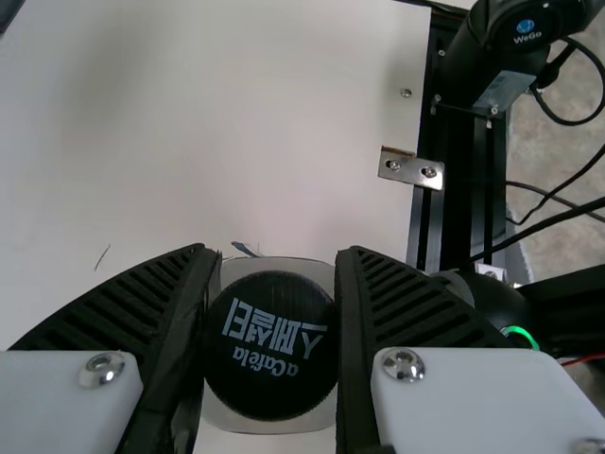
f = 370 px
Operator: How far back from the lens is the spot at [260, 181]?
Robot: Approximately 37.5 cm.
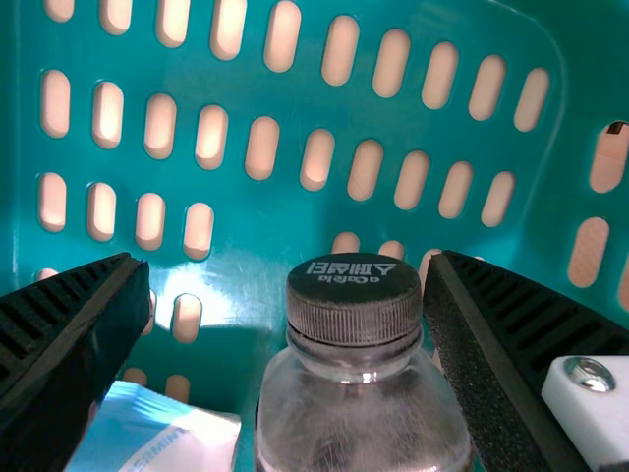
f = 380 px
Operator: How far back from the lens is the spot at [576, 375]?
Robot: Approximately 6.2 cm.
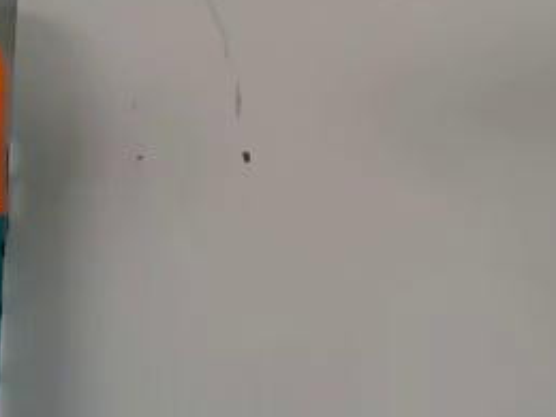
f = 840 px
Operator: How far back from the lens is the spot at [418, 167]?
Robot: Approximately 46.0 cm.
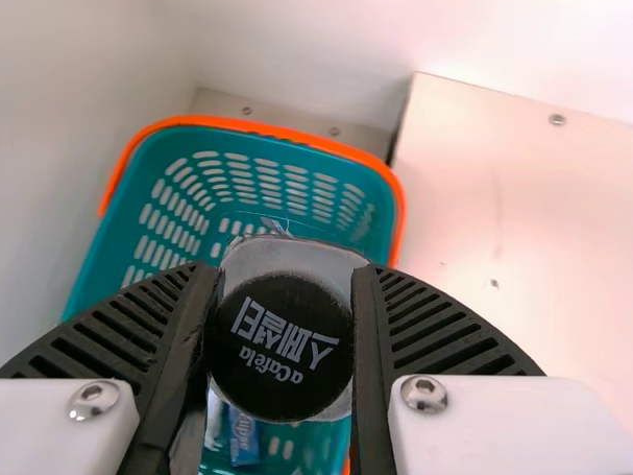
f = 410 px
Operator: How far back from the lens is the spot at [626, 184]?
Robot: Approximately 44.2 cm.
